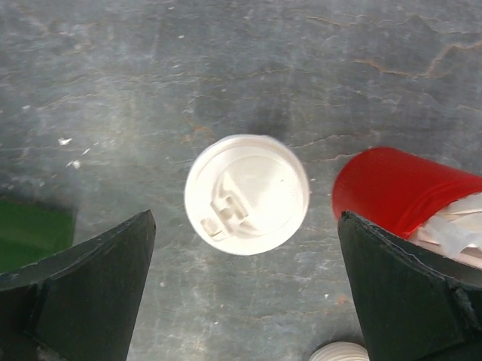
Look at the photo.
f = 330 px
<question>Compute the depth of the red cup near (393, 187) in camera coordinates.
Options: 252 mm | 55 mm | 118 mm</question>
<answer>252 mm</answer>
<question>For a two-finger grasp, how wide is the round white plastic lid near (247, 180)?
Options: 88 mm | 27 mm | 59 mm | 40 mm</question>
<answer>88 mm</answer>
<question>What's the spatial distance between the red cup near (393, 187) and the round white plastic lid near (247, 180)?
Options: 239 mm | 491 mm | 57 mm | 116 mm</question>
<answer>116 mm</answer>
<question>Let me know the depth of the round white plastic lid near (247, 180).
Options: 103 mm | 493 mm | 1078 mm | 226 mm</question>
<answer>226 mm</answer>
